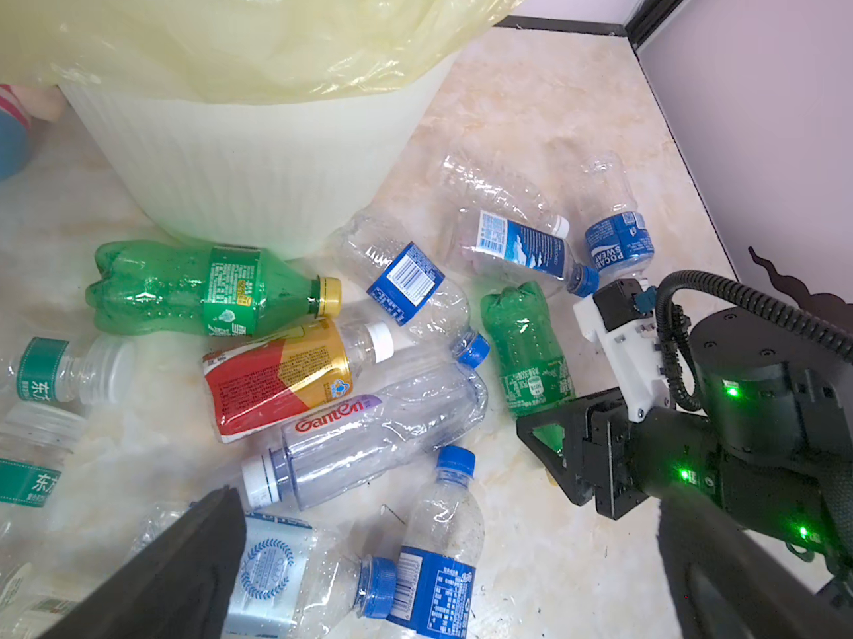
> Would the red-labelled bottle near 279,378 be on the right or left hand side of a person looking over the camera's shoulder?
Left.
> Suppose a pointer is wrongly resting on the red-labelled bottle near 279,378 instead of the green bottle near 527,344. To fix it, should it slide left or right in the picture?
Right.
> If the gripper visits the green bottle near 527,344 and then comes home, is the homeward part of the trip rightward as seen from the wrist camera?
No.
